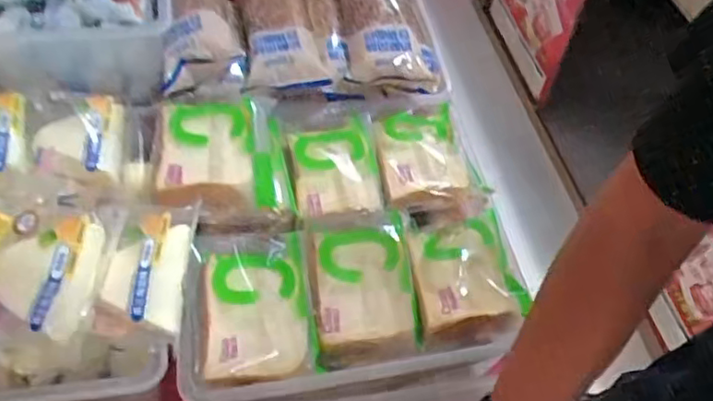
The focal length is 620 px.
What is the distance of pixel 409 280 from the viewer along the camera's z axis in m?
0.531

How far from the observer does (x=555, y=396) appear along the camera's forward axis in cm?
39.1

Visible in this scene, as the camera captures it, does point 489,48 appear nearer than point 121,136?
No

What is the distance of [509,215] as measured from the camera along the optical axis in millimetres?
1975

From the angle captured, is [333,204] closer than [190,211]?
No

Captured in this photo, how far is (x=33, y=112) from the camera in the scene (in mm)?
584

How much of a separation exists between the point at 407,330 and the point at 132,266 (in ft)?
0.719

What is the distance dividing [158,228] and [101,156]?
0.098 meters

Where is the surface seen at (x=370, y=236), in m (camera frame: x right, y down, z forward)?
(0.012, 0.031, 0.541)

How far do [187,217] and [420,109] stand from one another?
0.261 m

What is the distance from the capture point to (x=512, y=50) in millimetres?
1737

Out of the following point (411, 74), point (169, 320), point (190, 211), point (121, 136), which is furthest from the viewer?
point (411, 74)

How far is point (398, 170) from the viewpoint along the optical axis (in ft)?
1.918

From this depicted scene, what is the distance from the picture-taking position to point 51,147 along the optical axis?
53.0cm

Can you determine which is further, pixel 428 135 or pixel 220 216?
pixel 428 135

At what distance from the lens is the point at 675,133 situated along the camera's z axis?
1.151 ft

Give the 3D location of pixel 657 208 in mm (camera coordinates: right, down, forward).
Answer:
(183, 5, 370)

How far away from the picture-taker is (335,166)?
1.936 feet

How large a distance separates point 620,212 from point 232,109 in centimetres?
35.0

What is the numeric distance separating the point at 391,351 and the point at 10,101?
1.283ft

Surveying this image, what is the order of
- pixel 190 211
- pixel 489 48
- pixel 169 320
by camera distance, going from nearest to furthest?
pixel 169 320
pixel 190 211
pixel 489 48

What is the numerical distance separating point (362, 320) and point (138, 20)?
0.346m

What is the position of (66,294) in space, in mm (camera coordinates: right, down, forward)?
(-202, 66, 449)
